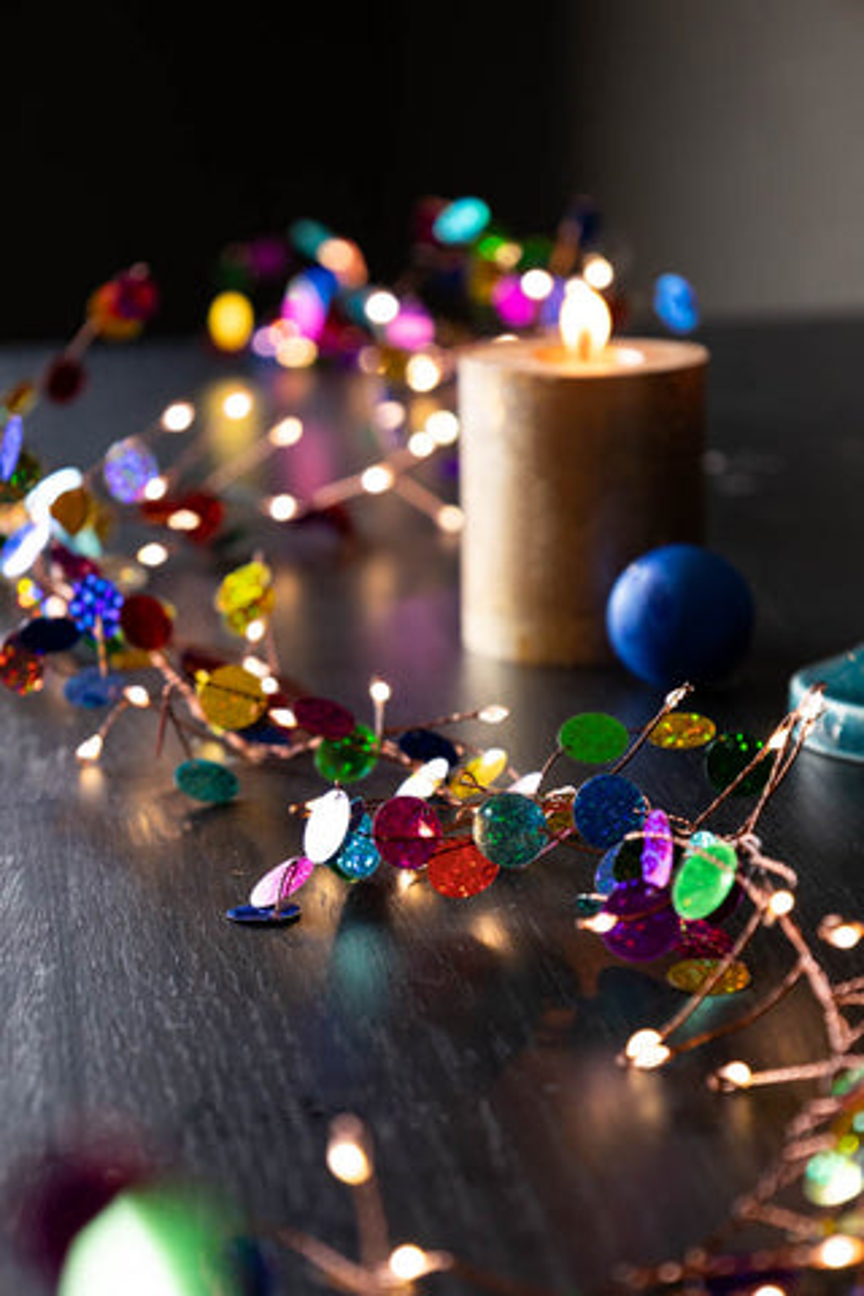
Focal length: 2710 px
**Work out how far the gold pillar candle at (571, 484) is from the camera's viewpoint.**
78.1 centimeters

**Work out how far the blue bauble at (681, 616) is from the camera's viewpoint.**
75.2 centimeters

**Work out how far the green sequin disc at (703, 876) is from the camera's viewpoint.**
56.6 centimeters

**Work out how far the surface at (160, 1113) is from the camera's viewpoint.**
55.6 centimeters

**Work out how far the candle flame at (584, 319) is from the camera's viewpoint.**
79.3 centimeters

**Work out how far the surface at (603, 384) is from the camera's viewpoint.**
77.5 centimeters

